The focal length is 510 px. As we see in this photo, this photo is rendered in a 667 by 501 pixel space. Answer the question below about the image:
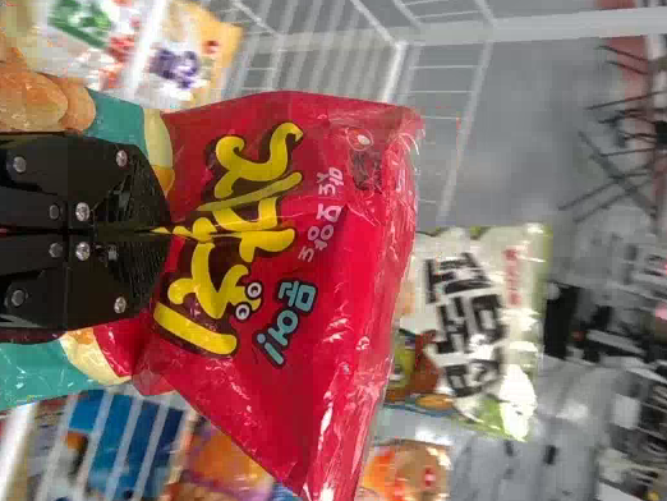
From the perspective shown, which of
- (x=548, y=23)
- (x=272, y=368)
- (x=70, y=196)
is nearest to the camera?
(x=70, y=196)

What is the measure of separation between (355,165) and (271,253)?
0.151ft

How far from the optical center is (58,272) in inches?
4.88

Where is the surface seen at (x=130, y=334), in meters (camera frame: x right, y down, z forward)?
(-0.075, 0.031, 0.188)

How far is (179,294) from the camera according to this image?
18.9 centimetres

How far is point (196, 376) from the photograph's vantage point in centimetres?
18.3

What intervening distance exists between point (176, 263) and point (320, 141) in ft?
0.24

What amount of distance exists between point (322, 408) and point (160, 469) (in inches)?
15.16

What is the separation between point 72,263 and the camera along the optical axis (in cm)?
12.8

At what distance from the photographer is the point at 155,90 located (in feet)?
1.75

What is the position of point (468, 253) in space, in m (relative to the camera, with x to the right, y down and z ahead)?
(0.104, 0.002, 0.389)

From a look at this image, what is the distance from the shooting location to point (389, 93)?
51.3 centimetres

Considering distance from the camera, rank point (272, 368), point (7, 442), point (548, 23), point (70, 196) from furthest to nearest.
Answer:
1. point (548, 23)
2. point (7, 442)
3. point (272, 368)
4. point (70, 196)

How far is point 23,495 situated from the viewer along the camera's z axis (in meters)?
0.51

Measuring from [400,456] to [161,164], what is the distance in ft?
0.97

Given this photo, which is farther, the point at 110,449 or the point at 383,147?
the point at 110,449

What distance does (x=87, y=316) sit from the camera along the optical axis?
0.14m

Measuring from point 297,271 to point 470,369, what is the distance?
24.1cm

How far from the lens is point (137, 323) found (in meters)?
0.19

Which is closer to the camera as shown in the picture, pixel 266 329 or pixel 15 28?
pixel 266 329

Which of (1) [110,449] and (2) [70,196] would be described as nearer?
(2) [70,196]

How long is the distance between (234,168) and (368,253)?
72 mm

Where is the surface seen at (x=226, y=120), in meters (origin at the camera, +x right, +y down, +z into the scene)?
(-0.049, -0.059, 0.227)
